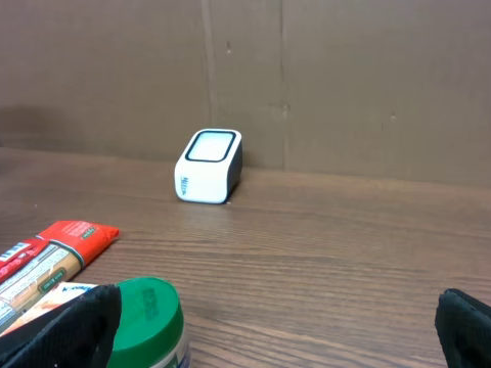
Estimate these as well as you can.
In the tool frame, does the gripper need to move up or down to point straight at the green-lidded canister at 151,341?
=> down
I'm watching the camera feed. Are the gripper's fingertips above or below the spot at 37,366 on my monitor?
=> above
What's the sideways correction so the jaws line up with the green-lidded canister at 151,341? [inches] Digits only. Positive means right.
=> -3.2
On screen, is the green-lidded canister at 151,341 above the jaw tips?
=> no
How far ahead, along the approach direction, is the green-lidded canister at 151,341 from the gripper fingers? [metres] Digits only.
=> 0.076
